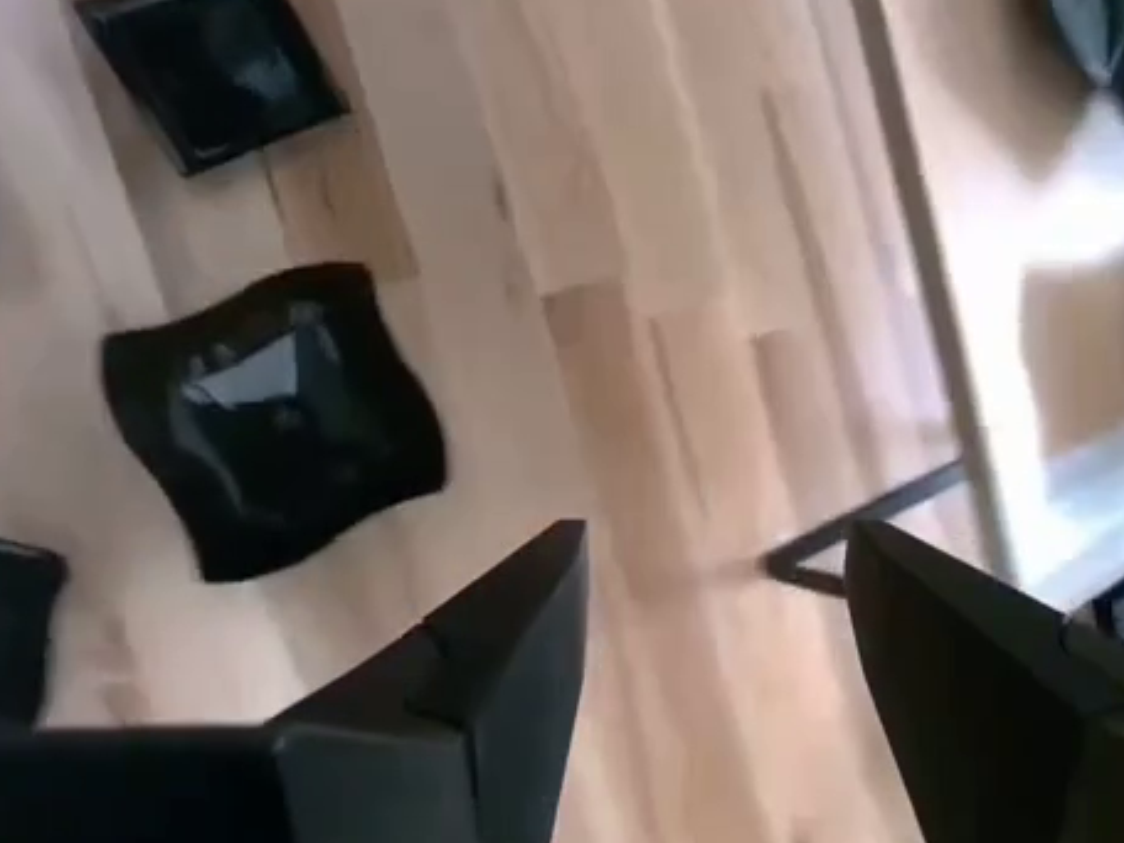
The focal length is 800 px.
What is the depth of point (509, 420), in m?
0.324
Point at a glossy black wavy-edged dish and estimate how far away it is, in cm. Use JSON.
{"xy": [274, 412], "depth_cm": 25.6}
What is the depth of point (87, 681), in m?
0.261
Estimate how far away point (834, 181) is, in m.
0.395
